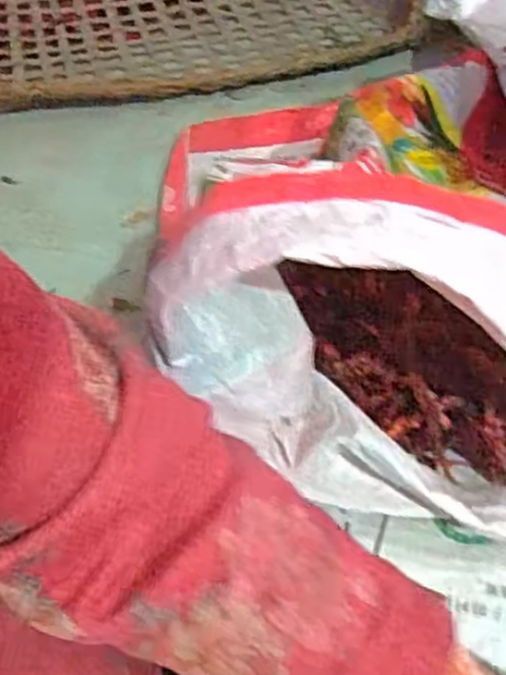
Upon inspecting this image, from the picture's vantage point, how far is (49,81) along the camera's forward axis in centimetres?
121.4

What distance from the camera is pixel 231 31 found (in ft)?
4.182

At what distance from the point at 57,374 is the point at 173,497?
6.7 cm

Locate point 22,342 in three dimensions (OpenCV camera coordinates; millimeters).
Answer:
(-76, 1, 247)

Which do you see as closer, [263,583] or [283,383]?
[263,583]

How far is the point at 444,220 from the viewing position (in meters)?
0.381

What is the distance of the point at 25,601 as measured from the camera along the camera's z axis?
31.5 cm

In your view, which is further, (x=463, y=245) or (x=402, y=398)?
(x=402, y=398)

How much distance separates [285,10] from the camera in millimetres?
1325

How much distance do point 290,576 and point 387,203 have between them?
19.0cm

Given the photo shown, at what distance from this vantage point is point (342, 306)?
63.2 cm

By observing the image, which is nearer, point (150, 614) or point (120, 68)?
point (150, 614)

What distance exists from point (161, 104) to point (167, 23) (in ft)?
0.953

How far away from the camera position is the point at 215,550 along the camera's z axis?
0.968ft

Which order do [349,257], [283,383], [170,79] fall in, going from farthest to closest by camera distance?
1. [170,79]
2. [283,383]
3. [349,257]

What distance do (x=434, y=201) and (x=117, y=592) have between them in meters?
0.243

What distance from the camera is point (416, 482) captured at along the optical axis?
0.512 m

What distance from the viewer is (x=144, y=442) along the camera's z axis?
28.9cm

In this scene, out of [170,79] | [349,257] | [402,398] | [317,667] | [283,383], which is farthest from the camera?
[170,79]

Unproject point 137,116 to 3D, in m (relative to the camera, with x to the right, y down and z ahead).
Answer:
(-0.176, -0.336, 1.093)

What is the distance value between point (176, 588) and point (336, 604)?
0.062 metres

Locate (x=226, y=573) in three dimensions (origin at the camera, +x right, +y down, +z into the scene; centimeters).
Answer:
(-1.0, 9.0, 29.6)

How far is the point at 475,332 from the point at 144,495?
0.372 m
